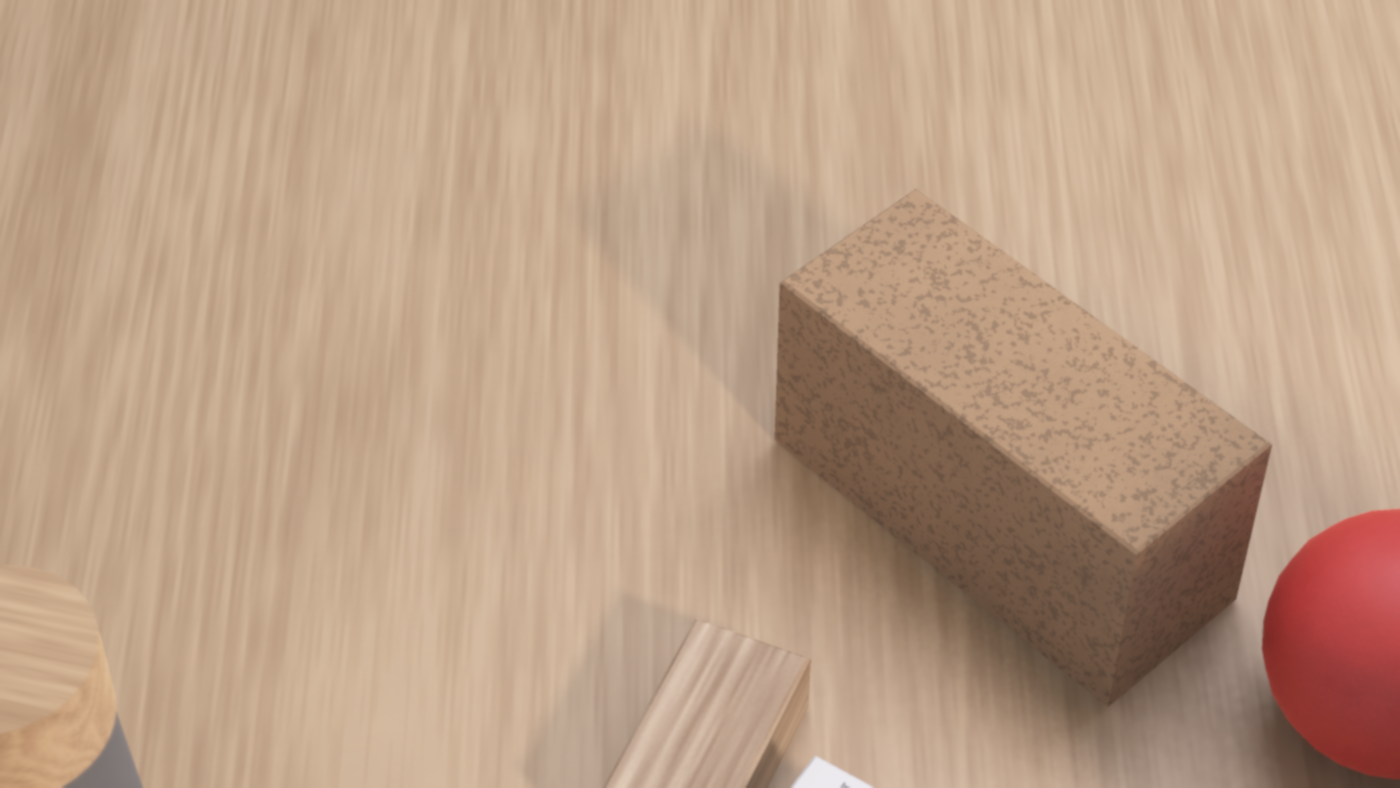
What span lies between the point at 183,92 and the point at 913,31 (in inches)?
8.28

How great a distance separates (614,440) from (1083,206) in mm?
152

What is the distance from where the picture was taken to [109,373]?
755mm

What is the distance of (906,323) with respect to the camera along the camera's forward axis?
686 millimetres

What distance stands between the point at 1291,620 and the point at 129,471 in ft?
0.952

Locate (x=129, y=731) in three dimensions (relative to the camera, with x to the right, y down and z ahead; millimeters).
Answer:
(-134, 79, 681)

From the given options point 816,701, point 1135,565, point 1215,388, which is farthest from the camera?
point 1215,388

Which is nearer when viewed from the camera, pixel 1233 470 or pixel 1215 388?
pixel 1233 470

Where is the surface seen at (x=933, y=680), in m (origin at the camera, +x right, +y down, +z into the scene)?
(0.056, 0.068, 0.691)

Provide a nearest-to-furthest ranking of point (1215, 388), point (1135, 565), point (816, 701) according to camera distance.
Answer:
point (1135, 565)
point (816, 701)
point (1215, 388)

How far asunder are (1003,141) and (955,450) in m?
0.163

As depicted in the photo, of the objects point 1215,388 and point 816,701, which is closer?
point 816,701

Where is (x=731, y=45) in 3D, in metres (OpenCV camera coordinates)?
(0.009, -0.101, 0.839)

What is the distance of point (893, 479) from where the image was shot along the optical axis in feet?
2.311

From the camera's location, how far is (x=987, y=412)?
0.668 m

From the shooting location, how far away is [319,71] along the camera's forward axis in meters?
0.831

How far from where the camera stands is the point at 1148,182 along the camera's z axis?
2.632 ft

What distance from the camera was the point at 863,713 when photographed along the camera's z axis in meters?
0.685

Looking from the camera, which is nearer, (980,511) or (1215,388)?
(980,511)

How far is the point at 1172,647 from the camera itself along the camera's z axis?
69.3 cm

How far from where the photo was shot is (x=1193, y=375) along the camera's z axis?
0.755 metres

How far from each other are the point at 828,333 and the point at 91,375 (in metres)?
0.199

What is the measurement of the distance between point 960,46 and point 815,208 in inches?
3.11
